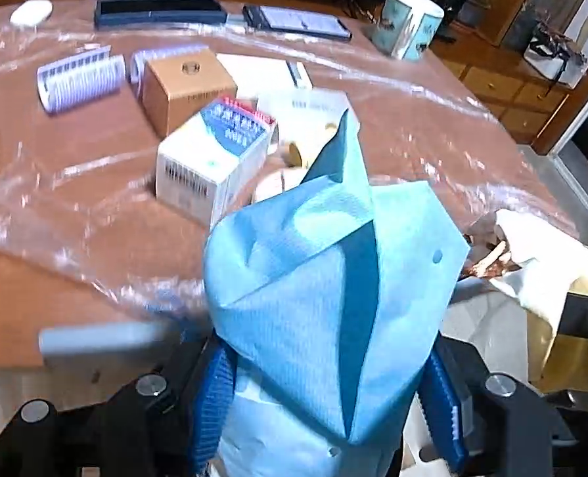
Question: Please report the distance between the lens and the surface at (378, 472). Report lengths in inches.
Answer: 3.8 inches

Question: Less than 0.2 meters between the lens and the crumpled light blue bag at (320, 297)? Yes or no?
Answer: Yes

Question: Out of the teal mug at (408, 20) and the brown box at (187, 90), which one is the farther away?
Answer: The teal mug

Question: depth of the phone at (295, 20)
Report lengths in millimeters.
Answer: 475 millimeters

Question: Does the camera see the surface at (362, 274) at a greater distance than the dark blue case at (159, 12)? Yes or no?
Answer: No

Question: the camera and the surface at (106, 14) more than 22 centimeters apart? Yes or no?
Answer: Yes

